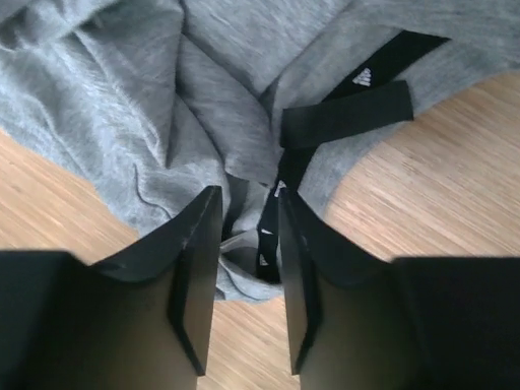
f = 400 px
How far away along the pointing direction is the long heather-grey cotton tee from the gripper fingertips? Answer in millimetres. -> 48
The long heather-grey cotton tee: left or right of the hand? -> left
